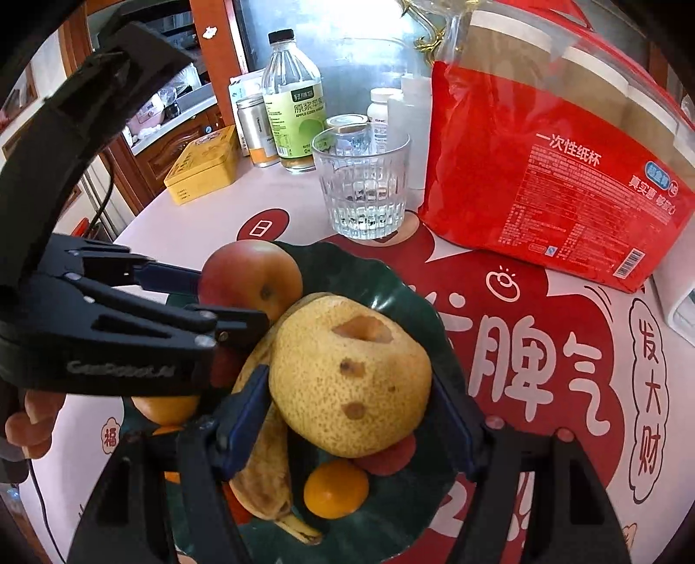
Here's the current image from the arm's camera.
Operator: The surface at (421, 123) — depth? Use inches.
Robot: ~8.1 in.
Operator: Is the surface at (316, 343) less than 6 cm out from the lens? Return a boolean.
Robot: False
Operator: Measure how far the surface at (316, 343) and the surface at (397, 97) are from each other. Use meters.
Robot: ~0.254 m.
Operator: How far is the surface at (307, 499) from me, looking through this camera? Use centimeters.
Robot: ~10.1 cm.
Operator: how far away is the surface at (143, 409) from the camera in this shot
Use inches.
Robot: ~4.5 in.
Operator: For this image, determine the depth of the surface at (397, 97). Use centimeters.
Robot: ~20.8 cm.
